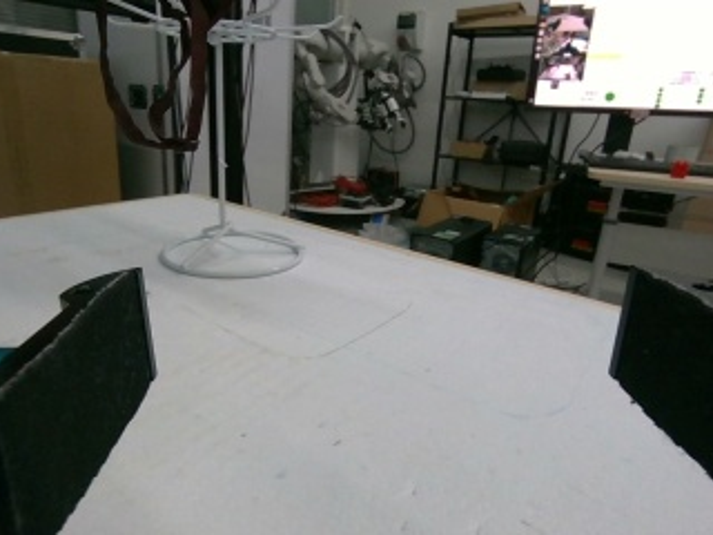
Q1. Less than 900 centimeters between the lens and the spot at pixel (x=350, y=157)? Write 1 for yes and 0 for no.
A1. 1

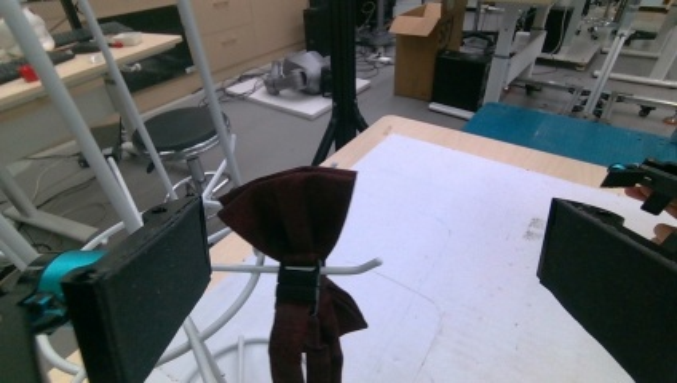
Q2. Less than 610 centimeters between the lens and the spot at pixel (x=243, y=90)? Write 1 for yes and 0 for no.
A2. 1

